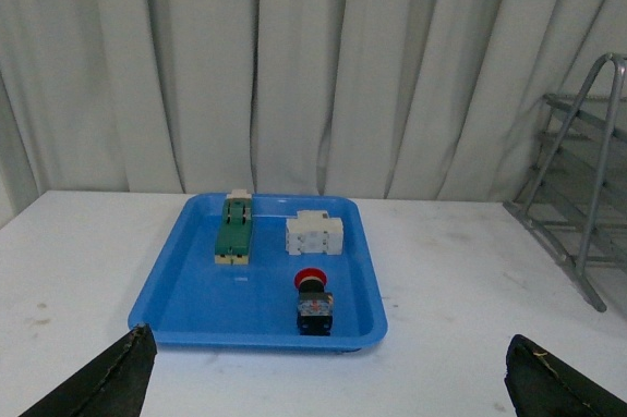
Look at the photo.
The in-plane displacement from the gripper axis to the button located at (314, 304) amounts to 23 mm to the right and 218 mm down.
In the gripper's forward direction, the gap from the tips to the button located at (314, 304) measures 284 mm.
